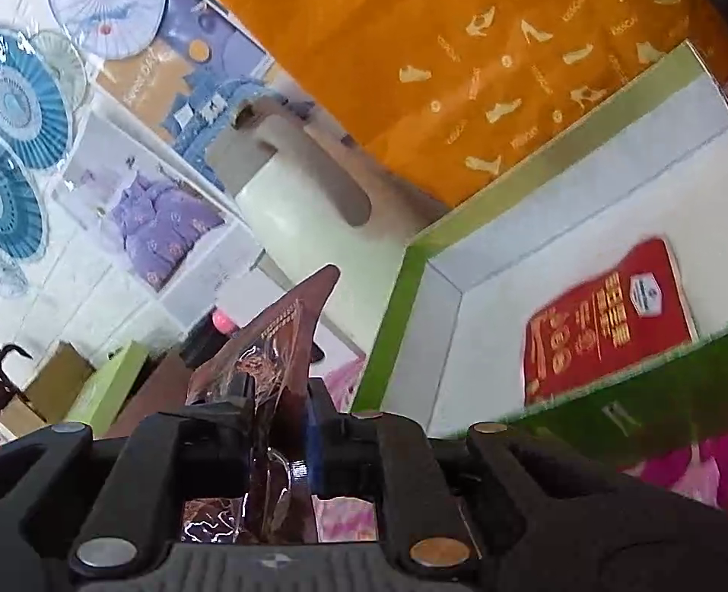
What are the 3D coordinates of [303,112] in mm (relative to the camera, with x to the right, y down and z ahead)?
(-52, -164, 490)

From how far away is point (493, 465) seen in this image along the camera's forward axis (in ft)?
0.26

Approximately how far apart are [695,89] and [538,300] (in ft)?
0.58

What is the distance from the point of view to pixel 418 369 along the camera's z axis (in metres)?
0.41

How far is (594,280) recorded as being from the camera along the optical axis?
1.082 feet

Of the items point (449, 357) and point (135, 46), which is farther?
point (135, 46)

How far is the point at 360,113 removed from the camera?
39.7cm

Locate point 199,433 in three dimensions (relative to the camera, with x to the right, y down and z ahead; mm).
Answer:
(-27, 24, 91)

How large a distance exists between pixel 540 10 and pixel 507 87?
6.0cm

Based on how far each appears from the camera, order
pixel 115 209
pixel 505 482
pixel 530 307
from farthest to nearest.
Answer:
1. pixel 115 209
2. pixel 530 307
3. pixel 505 482

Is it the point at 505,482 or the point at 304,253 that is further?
the point at 304,253

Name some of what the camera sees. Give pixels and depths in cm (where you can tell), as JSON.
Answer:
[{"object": "red snack packet", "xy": [611, 333], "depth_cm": 28.7}, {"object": "box", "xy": [611, 189], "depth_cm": 35.9}, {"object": "bag", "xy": [268, 364]}]

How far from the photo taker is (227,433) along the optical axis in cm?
9.2

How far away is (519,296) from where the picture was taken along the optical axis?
15.85 inches

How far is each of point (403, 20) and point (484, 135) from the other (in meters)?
0.10

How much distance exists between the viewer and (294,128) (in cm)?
39.9

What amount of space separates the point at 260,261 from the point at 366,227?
13.4 cm

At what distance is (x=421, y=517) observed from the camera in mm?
66
